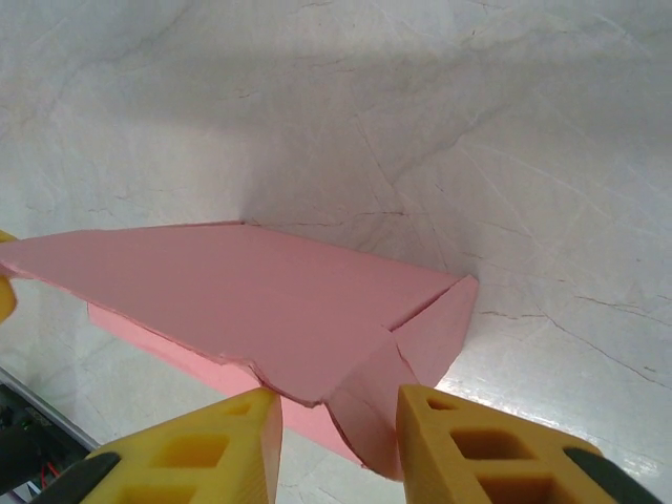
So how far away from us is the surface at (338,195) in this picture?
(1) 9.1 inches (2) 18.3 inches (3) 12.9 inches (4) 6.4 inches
(1)
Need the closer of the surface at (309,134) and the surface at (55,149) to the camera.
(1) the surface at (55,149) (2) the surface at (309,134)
(2)
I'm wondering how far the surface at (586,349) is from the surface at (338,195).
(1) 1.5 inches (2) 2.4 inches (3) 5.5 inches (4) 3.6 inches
(3)
